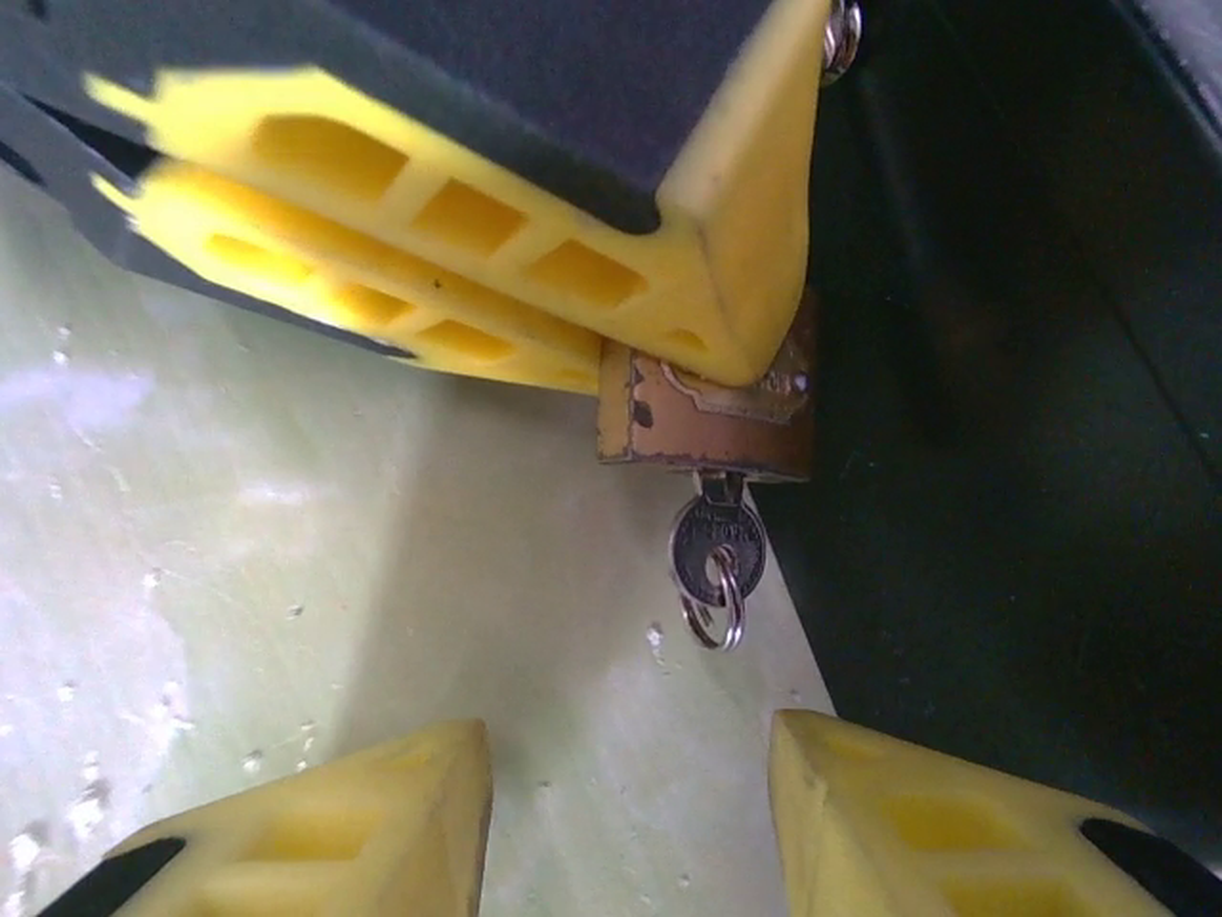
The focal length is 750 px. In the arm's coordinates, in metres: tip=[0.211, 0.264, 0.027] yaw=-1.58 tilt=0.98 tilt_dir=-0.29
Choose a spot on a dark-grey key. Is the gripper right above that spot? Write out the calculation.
Dark-grey key: pixel (718, 549)
Spot straight below the gripper: (587, 764)
Offset right in the image ≈ 0.012 m
Offset up in the image ≈ 0.026 m
Image right, in the arm's axes = (cos(yaw), sin(yaw)) = (cos(-1.58), sin(-1.58)) = (-0.009, -1.000)
Image up, in the arm's axes = (-sin(yaw), cos(yaw)) = (1.000, -0.009)
Move = offset right * image right + offset up * image up = 0.012 * (-0.009, -1.000) + 0.026 * (1.000, -0.009) = (0.026, -0.012) m
Target = tip + move = (0.211, 0.264) + (0.026, -0.012) = (0.237, 0.252) m
Distance to move = sqrt(0.026^2 + (-0.012)^2) = 0.029 m
Lined up (within 0.02 m)? 0.029 >= 0.02, so no
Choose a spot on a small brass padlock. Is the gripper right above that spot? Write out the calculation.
Small brass padlock: pixel (707, 421)
Spot straight below the gripper: (587, 764)
Offset right in the image ≈ 0.000 m
Offset up in the image ≈ 0.033 m
Image right, in the arm's axes = (cos(yaw), sin(yaw)) = (cos(-1.58), sin(-1.58)) = (-0.009, -1.000)
Image up, in the arm's axes = (-sin(yaw), cos(yaw)) = (1.000, -0.009)
Move = offset right * image right + offset up * image up = 0.000 * (-0.009, -1.000) + 0.033 * (1.000, -0.009) = (0.033, 0.000) m
Target = tip + move = (0.211, 0.264) + (0.033, 0.000) = (0.244, 0.264) m
Distance to move = sqrt(0.033^2 + 0.000^2) = 0.033 m
Lined up (within 0.02 m)? 0.033 >= 0.02, so no
